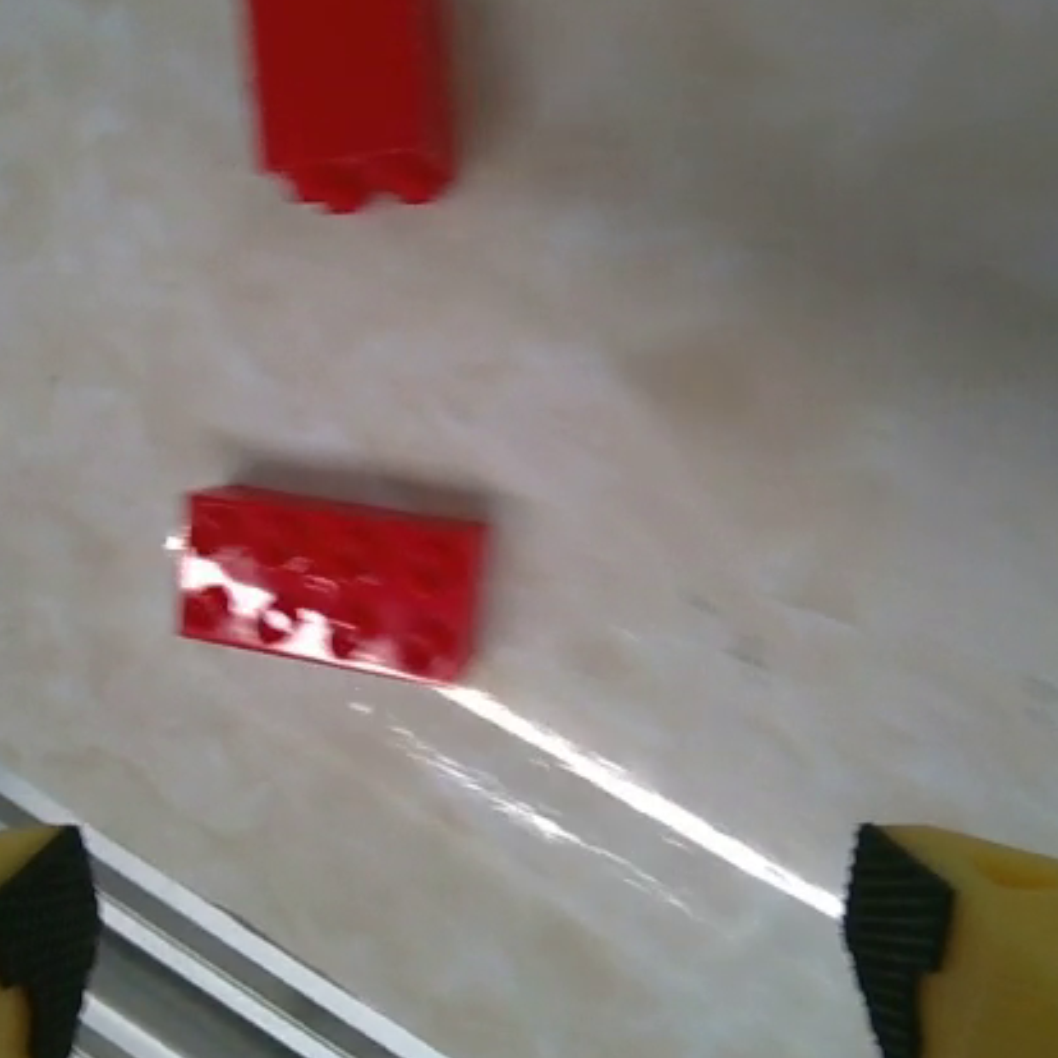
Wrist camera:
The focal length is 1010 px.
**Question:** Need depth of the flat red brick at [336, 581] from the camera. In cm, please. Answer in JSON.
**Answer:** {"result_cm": 20.5}

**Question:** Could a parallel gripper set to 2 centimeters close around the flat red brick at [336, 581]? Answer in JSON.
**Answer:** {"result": false}

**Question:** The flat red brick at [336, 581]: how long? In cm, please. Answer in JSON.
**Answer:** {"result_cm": 6.5}

